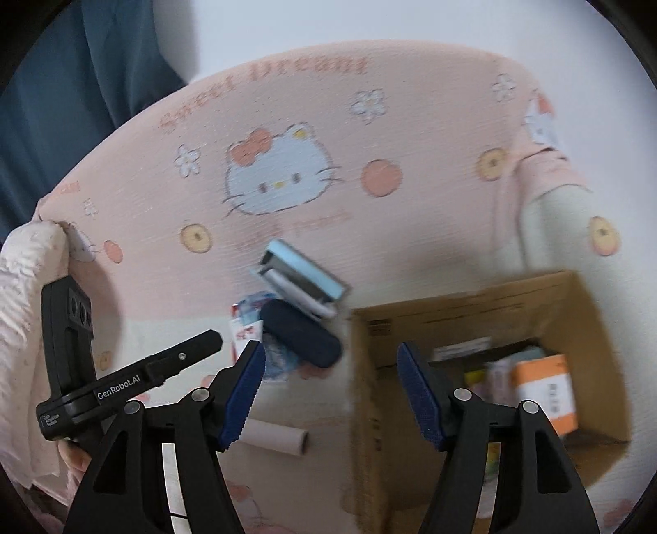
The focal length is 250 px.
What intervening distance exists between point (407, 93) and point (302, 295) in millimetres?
387

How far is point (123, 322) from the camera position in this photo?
0.511 m

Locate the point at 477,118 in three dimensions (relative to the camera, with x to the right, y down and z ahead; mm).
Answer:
(242, -256, 294)

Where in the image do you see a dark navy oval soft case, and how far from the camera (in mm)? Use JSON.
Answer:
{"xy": [302, 338], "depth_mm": 429}

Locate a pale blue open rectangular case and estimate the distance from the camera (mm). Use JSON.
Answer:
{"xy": [304, 283], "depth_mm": 459}

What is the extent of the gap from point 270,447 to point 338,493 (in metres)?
0.143

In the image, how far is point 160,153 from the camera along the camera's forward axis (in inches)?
13.48

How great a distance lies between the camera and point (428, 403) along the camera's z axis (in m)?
0.080

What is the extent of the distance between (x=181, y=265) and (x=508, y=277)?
0.683 meters

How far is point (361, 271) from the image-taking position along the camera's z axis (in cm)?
46.6

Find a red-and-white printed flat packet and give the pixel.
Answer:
(246,333)

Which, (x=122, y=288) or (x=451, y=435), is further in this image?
(x=122, y=288)

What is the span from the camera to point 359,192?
15.45 inches

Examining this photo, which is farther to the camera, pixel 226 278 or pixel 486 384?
pixel 226 278

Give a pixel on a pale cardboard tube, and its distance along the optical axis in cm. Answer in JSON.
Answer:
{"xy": [275, 440], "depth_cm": 36.8}

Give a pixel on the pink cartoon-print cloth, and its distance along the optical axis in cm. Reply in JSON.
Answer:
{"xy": [287, 123], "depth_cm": 32.9}

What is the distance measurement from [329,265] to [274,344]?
0.570 ft

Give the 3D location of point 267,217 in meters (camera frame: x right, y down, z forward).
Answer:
(-0.104, -0.101, 0.414)

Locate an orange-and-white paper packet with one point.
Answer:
(544, 390)

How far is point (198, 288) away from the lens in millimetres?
495

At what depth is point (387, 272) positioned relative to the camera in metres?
0.465

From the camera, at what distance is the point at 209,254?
1.471 feet

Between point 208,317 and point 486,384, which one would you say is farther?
point 208,317
